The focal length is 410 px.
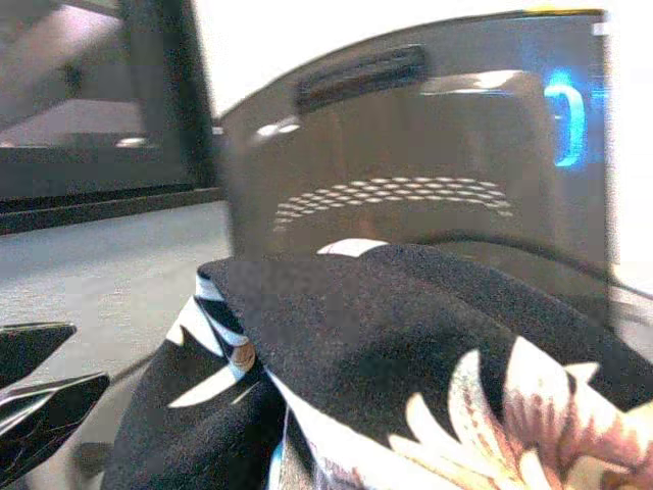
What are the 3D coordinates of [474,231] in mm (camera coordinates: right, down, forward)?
(145, -9, 404)

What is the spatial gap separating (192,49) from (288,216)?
1.328 ft

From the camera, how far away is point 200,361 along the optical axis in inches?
3.75

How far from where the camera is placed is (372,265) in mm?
82

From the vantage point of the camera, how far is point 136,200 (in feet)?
2.02

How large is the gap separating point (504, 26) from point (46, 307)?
587mm

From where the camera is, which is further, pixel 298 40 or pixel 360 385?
pixel 298 40

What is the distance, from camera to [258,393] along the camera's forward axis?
83 mm

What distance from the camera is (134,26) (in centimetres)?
67.5

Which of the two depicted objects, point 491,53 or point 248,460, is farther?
point 491,53

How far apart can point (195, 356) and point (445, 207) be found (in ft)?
1.16

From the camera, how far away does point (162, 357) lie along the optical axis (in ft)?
0.33

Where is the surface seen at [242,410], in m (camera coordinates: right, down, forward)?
(-0.017, 0.034, 0.082)

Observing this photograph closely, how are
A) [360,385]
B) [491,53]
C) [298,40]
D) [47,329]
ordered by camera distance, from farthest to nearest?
[298,40]
[491,53]
[47,329]
[360,385]

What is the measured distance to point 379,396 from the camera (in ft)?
0.21

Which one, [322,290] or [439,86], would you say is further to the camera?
[439,86]

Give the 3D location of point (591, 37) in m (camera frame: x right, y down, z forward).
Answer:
(0.204, -0.157, 0.318)

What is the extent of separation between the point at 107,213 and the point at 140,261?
3.40 inches

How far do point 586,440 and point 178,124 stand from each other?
76.1 centimetres

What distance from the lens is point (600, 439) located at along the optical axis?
0.06 m

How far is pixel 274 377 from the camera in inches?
2.69

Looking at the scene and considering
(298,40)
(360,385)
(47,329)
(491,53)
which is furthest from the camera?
(298,40)

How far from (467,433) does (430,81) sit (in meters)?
0.37
